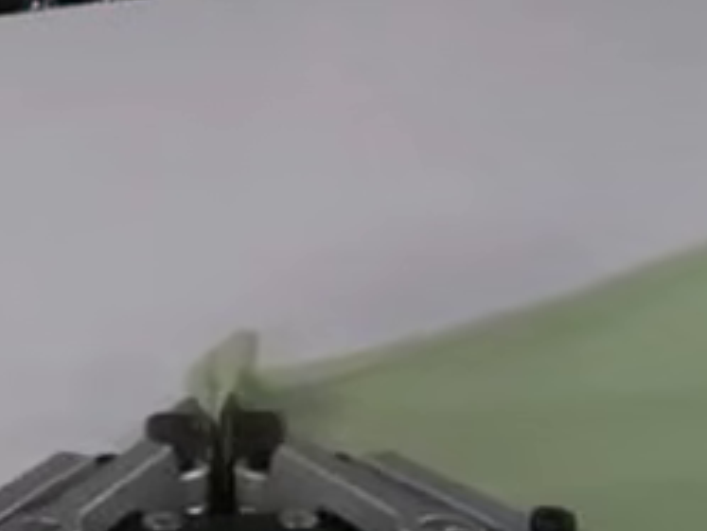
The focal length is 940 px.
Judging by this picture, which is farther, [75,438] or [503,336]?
[503,336]

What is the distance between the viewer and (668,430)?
0.253 metres

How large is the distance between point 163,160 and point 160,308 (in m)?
0.072

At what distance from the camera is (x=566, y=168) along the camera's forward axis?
0.333 meters

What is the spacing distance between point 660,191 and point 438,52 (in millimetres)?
105

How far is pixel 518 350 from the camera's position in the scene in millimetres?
265

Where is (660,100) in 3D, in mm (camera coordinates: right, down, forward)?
(110, -62, 373)

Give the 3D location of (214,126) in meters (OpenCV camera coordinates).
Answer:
(-0.050, -0.049, 0.330)

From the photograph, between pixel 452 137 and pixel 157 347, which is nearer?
pixel 157 347

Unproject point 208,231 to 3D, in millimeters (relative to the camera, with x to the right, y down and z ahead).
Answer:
(-45, -10, 286)

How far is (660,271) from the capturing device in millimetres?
297

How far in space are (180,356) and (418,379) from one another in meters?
0.062

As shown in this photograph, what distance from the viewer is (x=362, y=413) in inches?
10.11

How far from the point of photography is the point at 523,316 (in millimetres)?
276

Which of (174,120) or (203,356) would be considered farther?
(174,120)

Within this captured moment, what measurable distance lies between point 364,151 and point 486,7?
5.08 inches

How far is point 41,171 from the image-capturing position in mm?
299

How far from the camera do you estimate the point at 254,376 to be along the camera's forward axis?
0.803 ft

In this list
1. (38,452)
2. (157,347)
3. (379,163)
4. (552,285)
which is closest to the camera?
(38,452)

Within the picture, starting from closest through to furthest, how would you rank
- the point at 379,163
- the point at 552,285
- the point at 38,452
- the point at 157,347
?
the point at 38,452 → the point at 157,347 → the point at 552,285 → the point at 379,163

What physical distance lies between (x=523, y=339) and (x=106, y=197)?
0.433 ft

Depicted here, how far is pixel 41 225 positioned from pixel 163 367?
0.071 meters

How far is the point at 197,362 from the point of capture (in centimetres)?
24.5
